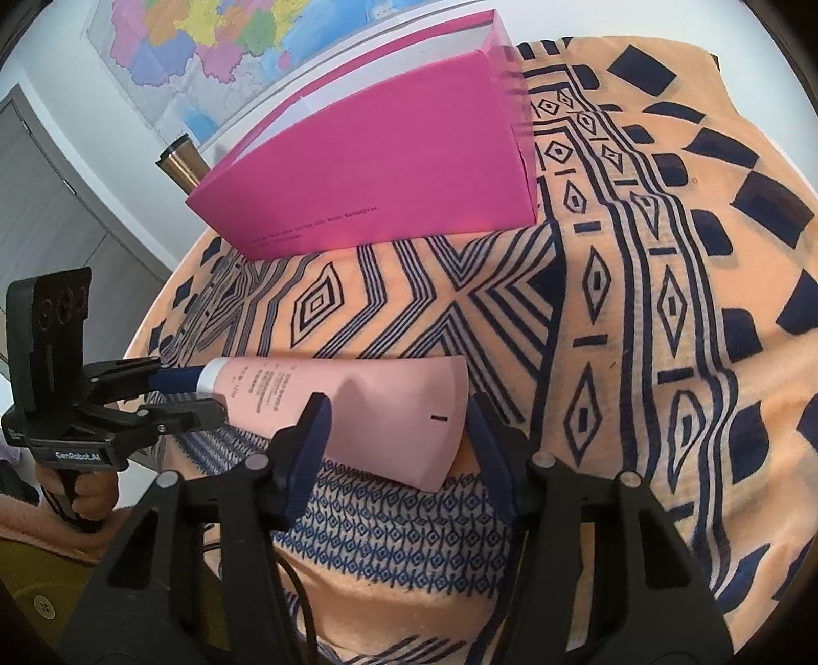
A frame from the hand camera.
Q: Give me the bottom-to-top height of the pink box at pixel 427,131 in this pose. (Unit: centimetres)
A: 10
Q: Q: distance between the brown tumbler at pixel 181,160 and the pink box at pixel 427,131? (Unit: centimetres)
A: 55
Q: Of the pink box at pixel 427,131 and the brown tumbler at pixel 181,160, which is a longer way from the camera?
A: brown tumbler
